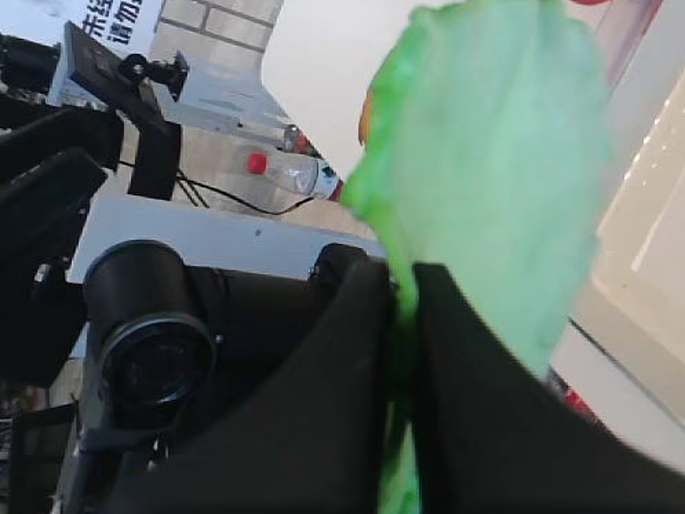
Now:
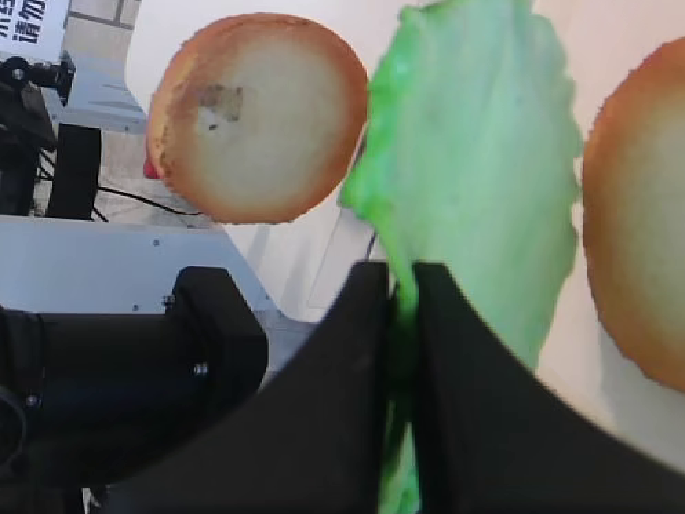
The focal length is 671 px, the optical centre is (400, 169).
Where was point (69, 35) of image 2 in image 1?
[158, 39]
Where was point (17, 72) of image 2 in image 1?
[137, 67]
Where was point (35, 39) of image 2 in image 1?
[126, 40]
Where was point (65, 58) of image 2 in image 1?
[178, 58]
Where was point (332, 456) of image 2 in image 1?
on the gripper
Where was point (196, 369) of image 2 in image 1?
hidden
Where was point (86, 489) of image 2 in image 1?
hidden
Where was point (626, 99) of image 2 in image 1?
out of view
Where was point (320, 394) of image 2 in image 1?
on the gripper
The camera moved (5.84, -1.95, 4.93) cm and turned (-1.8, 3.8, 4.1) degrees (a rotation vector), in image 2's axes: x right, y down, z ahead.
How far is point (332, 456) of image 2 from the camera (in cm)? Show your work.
Same point in image 1: it moves with the camera, so can't triangulate
Depth ≈ 6.1 cm
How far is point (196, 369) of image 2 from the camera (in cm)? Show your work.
Same point in image 1: hidden, so can't triangulate
Depth ≈ 38.1 cm
